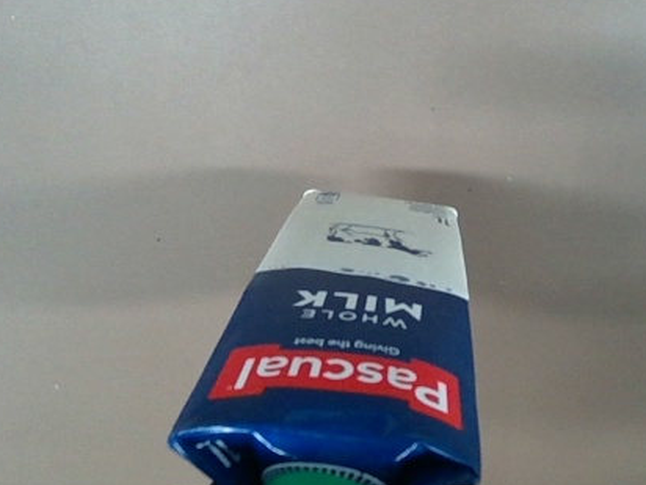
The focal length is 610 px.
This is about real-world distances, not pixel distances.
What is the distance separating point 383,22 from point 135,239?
22.1 centimetres

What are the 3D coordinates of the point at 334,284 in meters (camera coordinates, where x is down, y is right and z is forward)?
(0.012, 0.004, 0.174)

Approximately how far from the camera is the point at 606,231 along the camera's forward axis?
0.394 m

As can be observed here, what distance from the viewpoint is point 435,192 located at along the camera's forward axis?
39.8cm

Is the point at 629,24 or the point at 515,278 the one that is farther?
the point at 515,278

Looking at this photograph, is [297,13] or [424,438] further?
[297,13]

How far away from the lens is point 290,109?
39.1 cm

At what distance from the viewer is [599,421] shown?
1.447ft

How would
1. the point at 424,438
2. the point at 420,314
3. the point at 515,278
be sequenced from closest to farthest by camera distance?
the point at 424,438, the point at 420,314, the point at 515,278

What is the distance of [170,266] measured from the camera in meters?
0.436

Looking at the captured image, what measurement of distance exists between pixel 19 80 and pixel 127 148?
0.078m

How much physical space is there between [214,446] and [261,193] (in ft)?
0.974

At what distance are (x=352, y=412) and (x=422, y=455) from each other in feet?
0.055

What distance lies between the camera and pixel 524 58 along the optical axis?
365mm

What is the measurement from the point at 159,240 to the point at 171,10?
0.150 m

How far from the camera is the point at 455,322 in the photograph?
0.528 ft

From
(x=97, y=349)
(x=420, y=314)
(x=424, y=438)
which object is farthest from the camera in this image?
(x=97, y=349)

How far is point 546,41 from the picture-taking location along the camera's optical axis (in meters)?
0.361

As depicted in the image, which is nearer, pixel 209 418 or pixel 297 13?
pixel 209 418

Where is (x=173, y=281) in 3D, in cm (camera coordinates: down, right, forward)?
(2.8, -10.5, 44.0)

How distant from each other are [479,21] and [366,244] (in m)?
0.223

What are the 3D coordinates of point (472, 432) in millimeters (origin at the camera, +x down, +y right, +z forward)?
(40, 31, 124)

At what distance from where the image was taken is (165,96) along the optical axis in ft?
1.305
